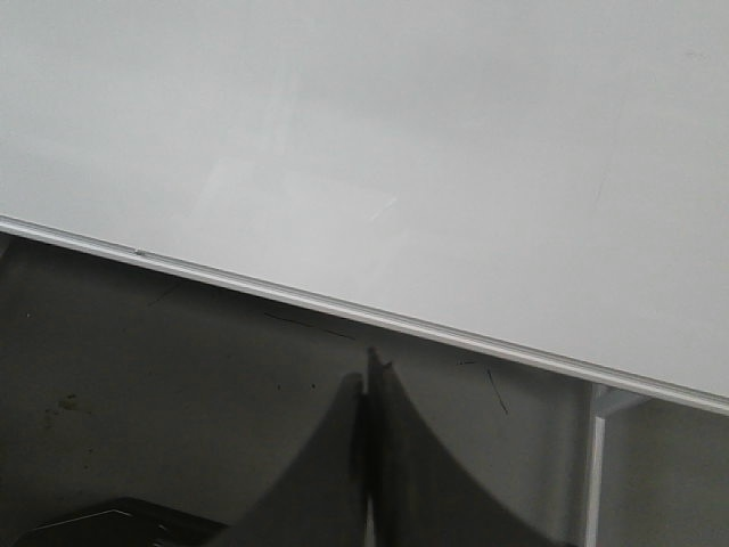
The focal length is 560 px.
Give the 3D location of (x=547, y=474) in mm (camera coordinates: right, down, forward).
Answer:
(351, 404, 1068)

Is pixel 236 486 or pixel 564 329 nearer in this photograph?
pixel 564 329

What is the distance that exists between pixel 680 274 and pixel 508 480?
0.788m

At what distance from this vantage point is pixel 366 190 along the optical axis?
16.24 inches

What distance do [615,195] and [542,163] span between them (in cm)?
5.2

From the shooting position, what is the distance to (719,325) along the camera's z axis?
405 millimetres

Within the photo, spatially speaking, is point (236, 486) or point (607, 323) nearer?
point (607, 323)

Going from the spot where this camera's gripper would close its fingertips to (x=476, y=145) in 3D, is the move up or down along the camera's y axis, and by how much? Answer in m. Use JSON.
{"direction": "up", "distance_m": 0.109}

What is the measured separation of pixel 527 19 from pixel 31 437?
113.7 cm

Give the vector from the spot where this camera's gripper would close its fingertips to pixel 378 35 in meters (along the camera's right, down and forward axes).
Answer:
(0.008, -0.174, 0.239)

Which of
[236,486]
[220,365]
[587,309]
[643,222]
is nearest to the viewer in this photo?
[643,222]

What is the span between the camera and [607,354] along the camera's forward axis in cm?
43.8

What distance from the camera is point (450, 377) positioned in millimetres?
1137

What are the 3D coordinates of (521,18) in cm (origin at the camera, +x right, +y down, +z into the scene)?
(9.4, -14.3, 33.4)

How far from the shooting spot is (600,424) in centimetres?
100.0

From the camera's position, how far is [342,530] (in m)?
0.063

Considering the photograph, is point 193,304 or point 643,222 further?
point 193,304

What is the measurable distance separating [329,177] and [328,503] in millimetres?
357

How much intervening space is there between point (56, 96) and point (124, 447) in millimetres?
828

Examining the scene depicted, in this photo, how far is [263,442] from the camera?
1081 millimetres

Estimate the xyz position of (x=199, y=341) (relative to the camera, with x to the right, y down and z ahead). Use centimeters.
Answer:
(-33.4, 16.7, 116.5)

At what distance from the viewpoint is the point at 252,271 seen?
1.560 feet

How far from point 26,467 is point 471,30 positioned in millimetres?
1111

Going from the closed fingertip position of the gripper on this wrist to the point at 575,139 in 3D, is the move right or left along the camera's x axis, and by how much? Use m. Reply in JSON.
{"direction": "right", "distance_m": 0.135}

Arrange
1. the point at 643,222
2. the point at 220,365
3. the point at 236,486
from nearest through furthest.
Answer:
the point at 643,222, the point at 236,486, the point at 220,365

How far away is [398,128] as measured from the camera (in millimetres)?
383

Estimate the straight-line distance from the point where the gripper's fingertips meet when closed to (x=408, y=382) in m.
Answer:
1.044
